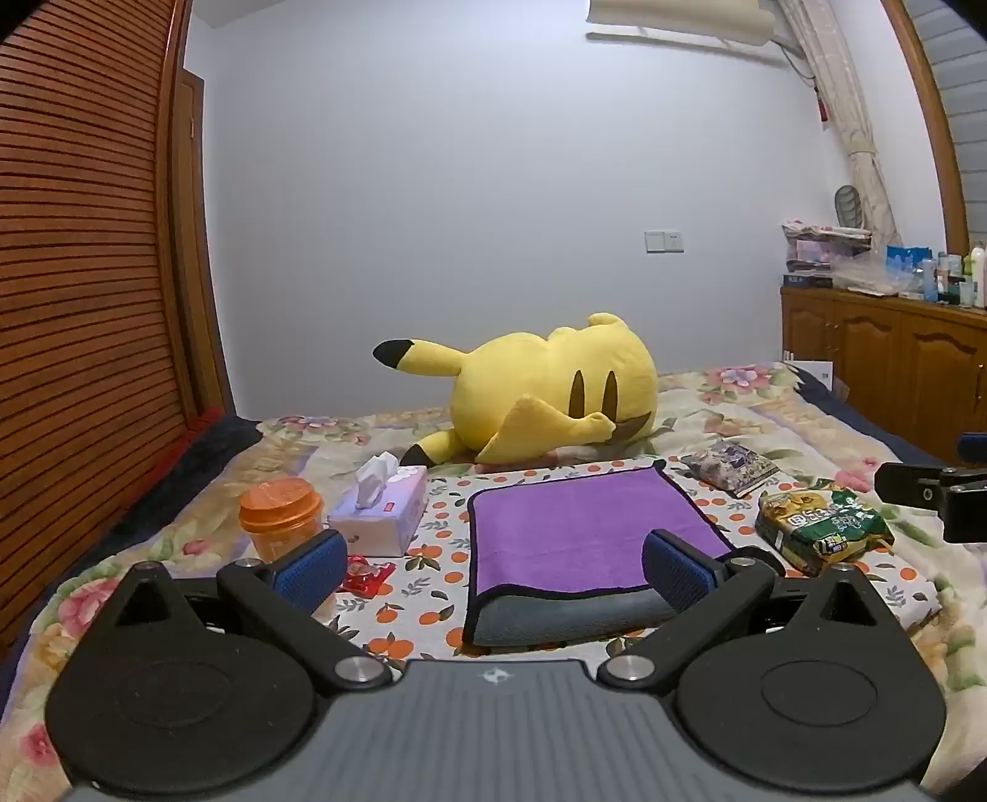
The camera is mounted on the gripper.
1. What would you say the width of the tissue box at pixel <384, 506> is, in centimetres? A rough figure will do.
That'd be about 10cm.
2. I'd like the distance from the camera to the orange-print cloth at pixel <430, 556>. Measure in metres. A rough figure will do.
Estimated at 0.52m.
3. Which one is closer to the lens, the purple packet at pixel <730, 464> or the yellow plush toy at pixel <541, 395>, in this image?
I'd say the purple packet.
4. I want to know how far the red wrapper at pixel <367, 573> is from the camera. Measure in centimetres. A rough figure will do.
About 47cm.
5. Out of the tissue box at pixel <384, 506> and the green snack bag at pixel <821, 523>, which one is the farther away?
The tissue box is further.
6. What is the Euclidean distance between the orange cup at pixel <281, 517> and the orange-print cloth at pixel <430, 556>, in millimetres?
Best guess: 204mm.
